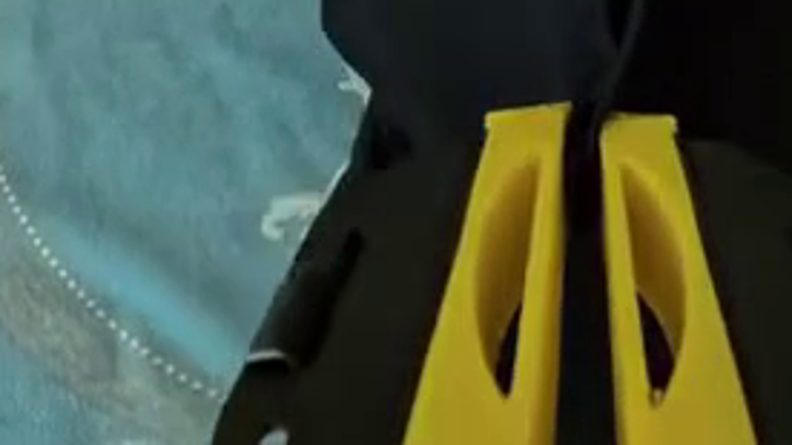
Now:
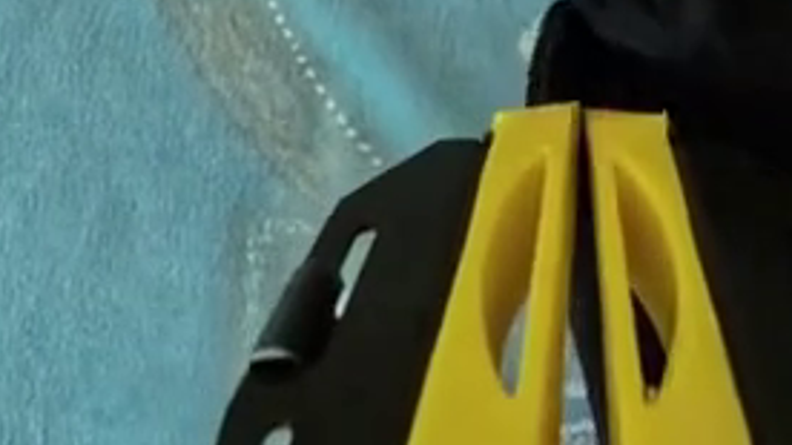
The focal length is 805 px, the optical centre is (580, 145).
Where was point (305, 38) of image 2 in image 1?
[87, 283]
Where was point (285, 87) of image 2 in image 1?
[82, 331]
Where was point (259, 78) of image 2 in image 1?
[60, 330]
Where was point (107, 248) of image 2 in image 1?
out of view
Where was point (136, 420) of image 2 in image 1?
out of view
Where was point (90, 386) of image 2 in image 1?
out of view
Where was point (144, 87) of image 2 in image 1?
out of view
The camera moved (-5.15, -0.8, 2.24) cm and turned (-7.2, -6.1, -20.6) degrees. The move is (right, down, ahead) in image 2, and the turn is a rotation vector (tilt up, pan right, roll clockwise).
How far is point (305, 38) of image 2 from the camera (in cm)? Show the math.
In image 1: (87, 283)
Lens distortion: too large to triangulate
Depth: about 20.6 cm
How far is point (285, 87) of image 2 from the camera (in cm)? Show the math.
In image 1: (82, 331)
Lens distortion: too large to triangulate
Depth: about 20.0 cm
